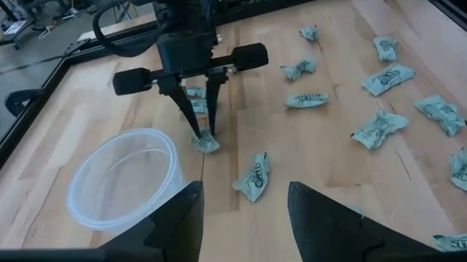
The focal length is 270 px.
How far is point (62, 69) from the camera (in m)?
0.623
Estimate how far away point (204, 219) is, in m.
0.286
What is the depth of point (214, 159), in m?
0.336
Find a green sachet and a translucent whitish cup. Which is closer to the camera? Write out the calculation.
Green sachet: at (252, 182), depth ≈ 29.2 cm
Translucent whitish cup: at (128, 179), depth ≈ 35.7 cm
Comparison: 29.2 < 35.7
Closer: green sachet
